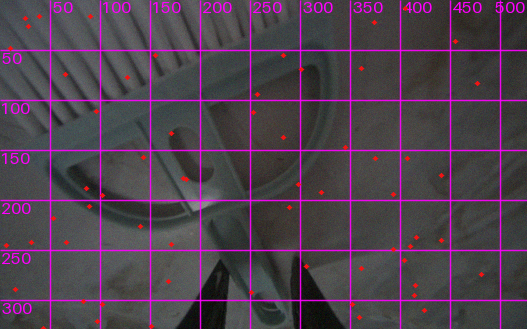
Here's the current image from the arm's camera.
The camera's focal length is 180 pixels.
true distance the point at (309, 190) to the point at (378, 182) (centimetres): 2.8
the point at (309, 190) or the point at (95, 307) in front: point at (309, 190)
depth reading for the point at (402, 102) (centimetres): 6.4
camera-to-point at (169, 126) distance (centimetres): 6.2
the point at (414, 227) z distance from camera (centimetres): 8.5
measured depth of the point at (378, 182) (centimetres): 7.6
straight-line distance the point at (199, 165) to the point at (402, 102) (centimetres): 7.6
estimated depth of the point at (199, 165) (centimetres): 7.3
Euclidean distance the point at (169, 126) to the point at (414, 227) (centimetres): 11.1
